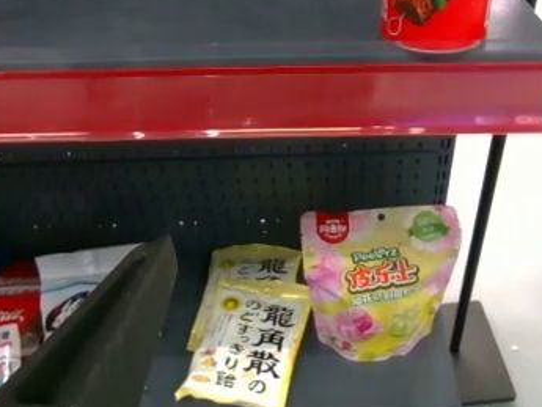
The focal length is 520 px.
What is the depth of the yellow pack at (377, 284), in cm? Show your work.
Physical size ≈ 16.1 cm
Edges: (310, 288), (448, 280)
Apparent size = √((448 − 310)² + (288 − 280)²) = 138 px
Depth = focal length × physical size / apparent size = 520 × 16.1 / 138 = 60.7 cm
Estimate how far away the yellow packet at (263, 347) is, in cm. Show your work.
Physical size ≈ 12.2 cm
Edges: (205, 333), (296, 356)
Apparent size = √((296 − 205)² + (356 − 333)²) = 94 px
Depth = focal length × physical size / apparent size = 520 × 12.2 / 94 = 67.5 cm
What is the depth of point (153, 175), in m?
0.725
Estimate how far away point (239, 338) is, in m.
0.656
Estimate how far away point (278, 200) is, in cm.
75.3
